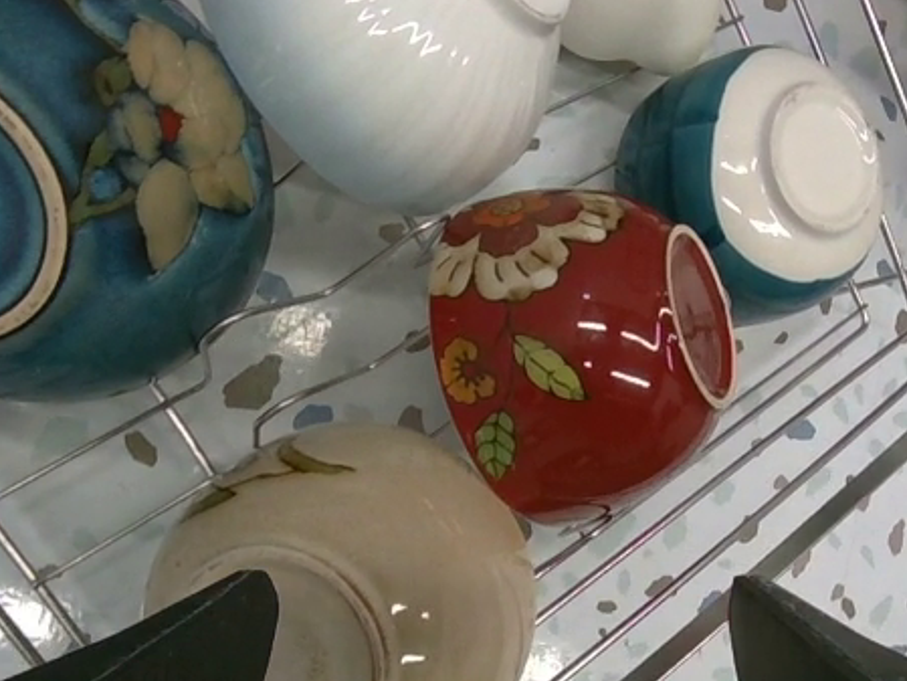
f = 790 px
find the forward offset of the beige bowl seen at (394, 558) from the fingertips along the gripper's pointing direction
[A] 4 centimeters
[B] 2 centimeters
[A] 4 centimeters
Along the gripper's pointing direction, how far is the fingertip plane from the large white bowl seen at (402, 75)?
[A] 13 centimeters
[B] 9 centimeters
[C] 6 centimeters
[A] 13 centimeters
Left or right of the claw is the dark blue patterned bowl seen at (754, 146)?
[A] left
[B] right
[B] right
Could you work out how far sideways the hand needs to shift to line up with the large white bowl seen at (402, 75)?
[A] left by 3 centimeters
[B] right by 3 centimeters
[A] left by 3 centimeters
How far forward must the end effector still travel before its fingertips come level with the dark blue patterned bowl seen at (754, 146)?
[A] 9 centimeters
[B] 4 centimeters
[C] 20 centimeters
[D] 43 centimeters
[C] 20 centimeters
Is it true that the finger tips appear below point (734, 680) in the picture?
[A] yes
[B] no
[B] no
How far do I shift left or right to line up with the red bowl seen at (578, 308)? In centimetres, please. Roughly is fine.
Right by 2 centimeters.
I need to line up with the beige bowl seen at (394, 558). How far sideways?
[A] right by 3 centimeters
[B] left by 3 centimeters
[B] left by 3 centimeters
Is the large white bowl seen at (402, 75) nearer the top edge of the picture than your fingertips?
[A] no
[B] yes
[B] yes
